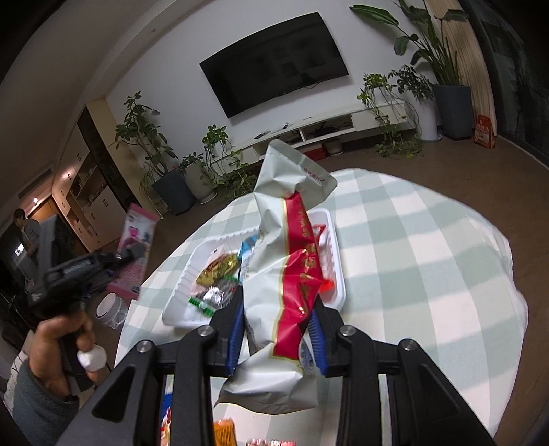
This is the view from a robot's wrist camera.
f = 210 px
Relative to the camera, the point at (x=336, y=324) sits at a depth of 8.2 cm.
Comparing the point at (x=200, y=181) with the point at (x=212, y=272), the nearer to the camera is the point at (x=212, y=272).
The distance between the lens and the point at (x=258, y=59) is 149.8 cm.
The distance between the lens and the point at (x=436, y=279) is 18.6 cm.
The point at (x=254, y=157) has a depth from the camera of 203.5 cm.
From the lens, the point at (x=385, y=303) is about 20.1 cm away.
